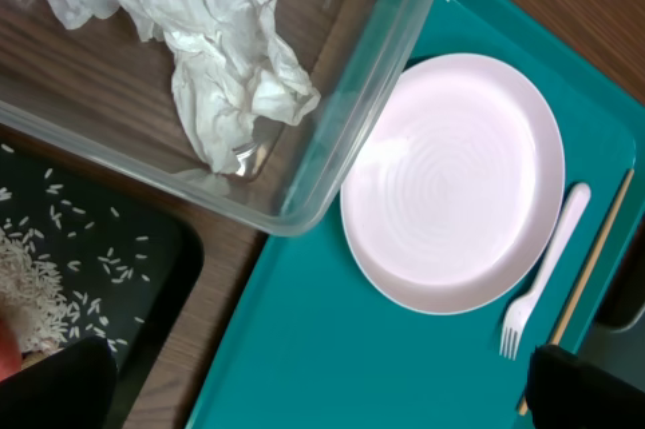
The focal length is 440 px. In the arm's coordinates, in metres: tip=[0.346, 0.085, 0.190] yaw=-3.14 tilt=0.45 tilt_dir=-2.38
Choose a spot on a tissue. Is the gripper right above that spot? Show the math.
Tissue: at (242, 80)
Where the gripper would land: (220, 214)
Gap right in the picture ≈ 0.013 m
Gap up in the picture ≈ 0.082 m
Picture right, in the arm's axes = (cos(yaw), sin(yaw)) = (cos(-3.14), sin(-3.14)) = (-1.000, -0.002)
Picture up, in the arm's axes = (-sin(yaw), cos(yaw)) = (0.002, -1.000)
Move = gap right * picture right + gap up * picture up = 0.013 * (-1.000, -0.002) + 0.082 * (0.002, -1.000) = (-0.013, -0.082) m
New position = tip + move = (0.346, 0.085) + (-0.013, -0.082) = (0.333, 0.003) m
Distance to move = sqrt((-0.013)^2 + (-0.082)^2) = 0.083 m
Lined up (within 0.02 m)? 0.083 >= 0.02, so no
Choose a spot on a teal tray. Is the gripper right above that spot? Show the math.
Teal tray: at (343, 370)
Where the gripper would land: (220, 214)
Gap right in the picture ≈ 0.087 m
Gap up in the picture ≈ -0.124 m
Picture right, in the arm's axes = (cos(yaw), sin(yaw)) = (cos(-3.14), sin(-3.14)) = (-1.000, -0.002)
Picture up, in the arm's axes = (-sin(yaw), cos(yaw)) = (0.002, -1.000)
Move = gap right * picture right + gap up * picture up = 0.087 * (-1.000, -0.002) + (-0.124) * (0.002, -1.000) = (-0.087, 0.124) m
New position = tip + move = (0.346, 0.085) + (-0.087, 0.124) = (0.259, 0.209) m
Distance to move = sqrt((-0.087)^2 + 0.124^2) = 0.151 m
Lined up (within 0.02 m)? 0.151 >= 0.02, so no
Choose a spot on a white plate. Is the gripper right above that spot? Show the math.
White plate: at (452, 187)
Where the gripper would land: (220, 214)
Gap right in the picture ≈ 0.170 m
Gap up in the picture ≈ 0.014 m
Picture right, in the arm's axes = (cos(yaw), sin(yaw)) = (cos(-3.14), sin(-3.14)) = (-1.000, -0.002)
Picture up, in the arm's axes = (-sin(yaw), cos(yaw)) = (0.002, -1.000)
Move = gap right * picture right + gap up * picture up = 0.170 * (-1.000, -0.002) + 0.014 * (0.002, -1.000) = (-0.170, -0.014) m
New position = tip + move = (0.346, 0.085) + (-0.170, -0.014) = (0.176, 0.071) m
Distance to move = sqrt((-0.170)^2 + (-0.014)^2) = 0.171 m
Lined up (within 0.02 m)? 0.171 >= 0.02, so no
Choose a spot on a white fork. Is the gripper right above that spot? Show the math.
White fork: at (522, 308)
Where the gripper would land: (220, 214)
Gap right in the picture ≈ 0.244 m
Gap up in the picture ≈ -0.089 m
Picture right, in the arm's axes = (cos(yaw), sin(yaw)) = (cos(-3.14), sin(-3.14)) = (-1.000, -0.002)
Picture up, in the arm's axes = (-sin(yaw), cos(yaw)) = (0.002, -1.000)
Move = gap right * picture right + gap up * picture up = 0.244 * (-1.000, -0.002) + (-0.089) * (0.002, -1.000) = (-0.244, 0.089) m
New position = tip + move = (0.346, 0.085) + (-0.244, 0.089) = (0.102, 0.174) m
Distance to move = sqrt((-0.244)^2 + 0.089^2) = 0.260 m
Lined up (within 0.02 m)? 0.260 >= 0.02, so no
